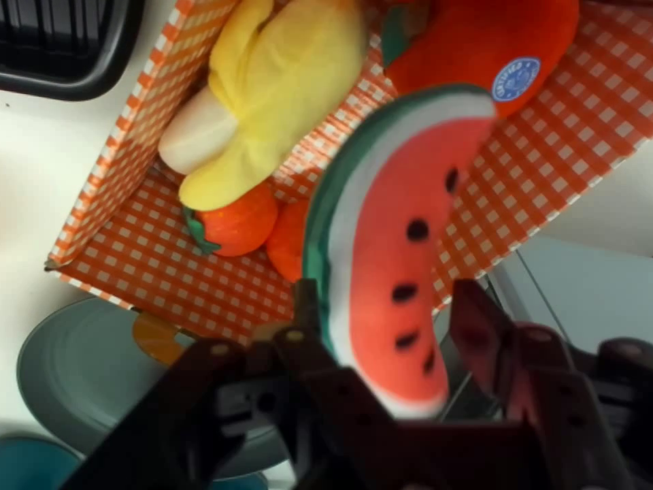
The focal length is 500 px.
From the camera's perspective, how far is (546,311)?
0.861ft

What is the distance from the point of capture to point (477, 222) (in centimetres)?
25.6

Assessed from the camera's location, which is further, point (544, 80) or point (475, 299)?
point (544, 80)

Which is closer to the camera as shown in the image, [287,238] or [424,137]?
[424,137]

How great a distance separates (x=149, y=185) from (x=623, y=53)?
25.1cm

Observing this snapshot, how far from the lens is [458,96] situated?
160 mm

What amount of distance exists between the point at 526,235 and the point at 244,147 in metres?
0.14

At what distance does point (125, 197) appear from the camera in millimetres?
273

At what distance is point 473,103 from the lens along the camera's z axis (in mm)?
163

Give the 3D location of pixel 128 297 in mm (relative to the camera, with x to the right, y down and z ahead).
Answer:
(-104, 27, 255)

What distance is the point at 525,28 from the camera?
20.3 centimetres

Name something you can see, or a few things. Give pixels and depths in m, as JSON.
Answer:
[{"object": "red toy", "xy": [486, 41], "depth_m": 0.203}, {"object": "banana toy", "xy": [290, 88], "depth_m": 0.231}, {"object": "watermelon plush toy", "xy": [398, 251], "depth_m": 0.165}]

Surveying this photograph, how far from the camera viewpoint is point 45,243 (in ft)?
1.15

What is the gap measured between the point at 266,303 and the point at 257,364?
19.1cm

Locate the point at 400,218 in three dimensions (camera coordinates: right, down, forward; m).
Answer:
(0.024, -0.008, 0.162)

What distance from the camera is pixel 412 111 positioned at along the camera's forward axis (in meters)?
0.15

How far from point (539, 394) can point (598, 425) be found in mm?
11

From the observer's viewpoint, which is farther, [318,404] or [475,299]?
[475,299]
